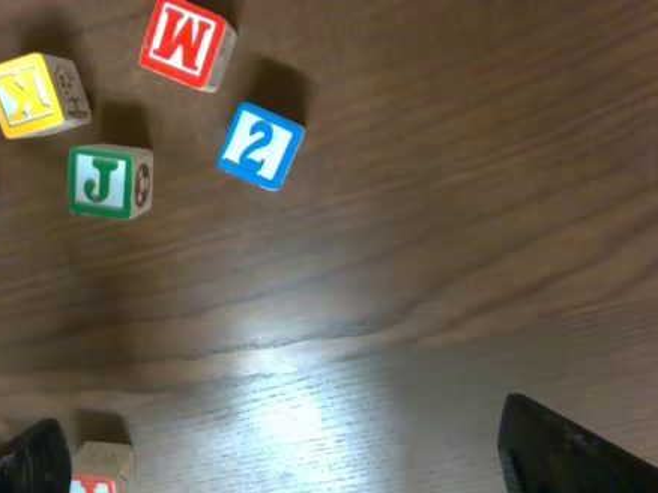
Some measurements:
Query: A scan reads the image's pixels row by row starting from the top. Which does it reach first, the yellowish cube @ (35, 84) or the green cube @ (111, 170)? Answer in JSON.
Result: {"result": "the yellowish cube"}
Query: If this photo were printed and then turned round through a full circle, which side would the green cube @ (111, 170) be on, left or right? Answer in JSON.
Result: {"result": "left"}
